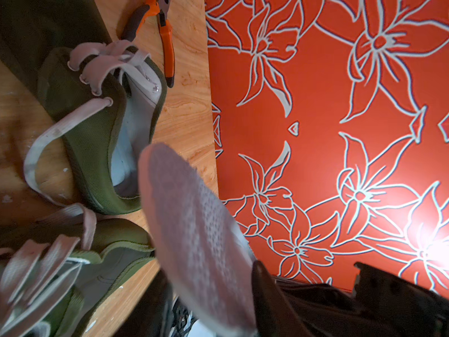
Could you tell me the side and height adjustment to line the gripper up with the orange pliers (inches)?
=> left by 4.3 / up by 5.5
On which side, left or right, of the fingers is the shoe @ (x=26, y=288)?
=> left
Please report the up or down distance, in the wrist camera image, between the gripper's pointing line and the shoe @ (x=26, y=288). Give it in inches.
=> down by 0.5
